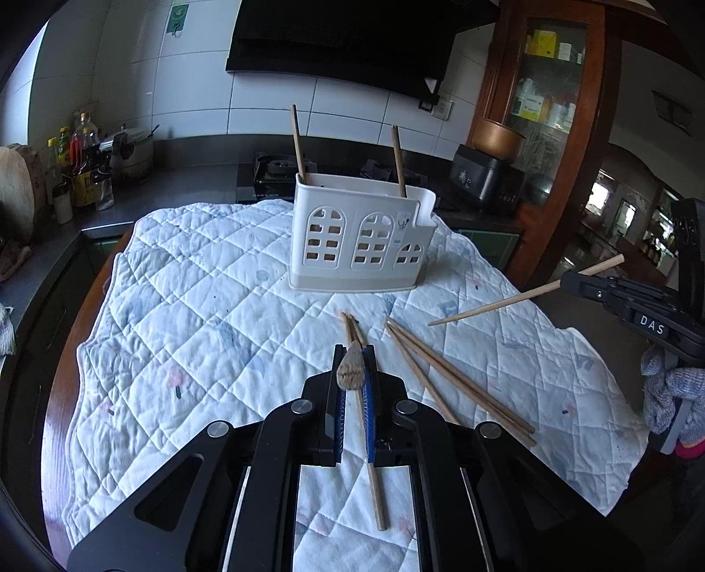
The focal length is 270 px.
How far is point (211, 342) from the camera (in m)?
0.257
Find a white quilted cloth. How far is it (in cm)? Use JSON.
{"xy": [202, 332], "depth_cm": 26.4}
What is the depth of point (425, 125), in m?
1.117
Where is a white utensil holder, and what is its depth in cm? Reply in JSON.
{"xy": [358, 237], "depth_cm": 32.5}
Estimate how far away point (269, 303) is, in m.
0.323
